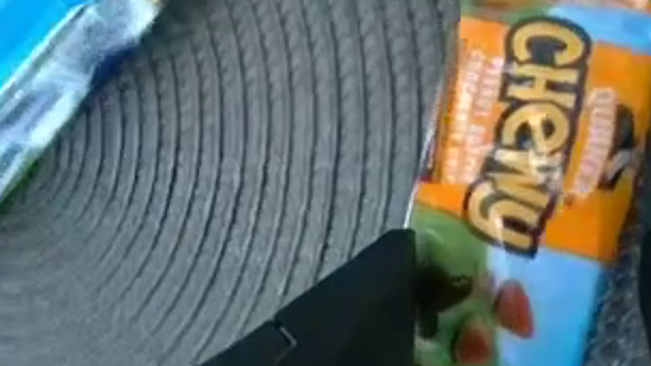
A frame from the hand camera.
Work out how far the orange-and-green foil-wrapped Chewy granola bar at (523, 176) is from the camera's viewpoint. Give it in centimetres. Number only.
10
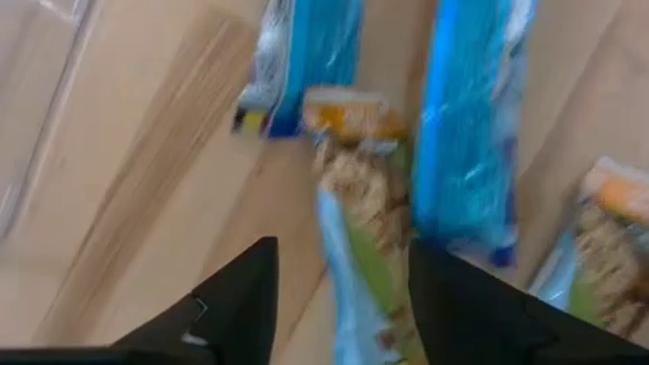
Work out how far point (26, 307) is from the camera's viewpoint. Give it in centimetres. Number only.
16
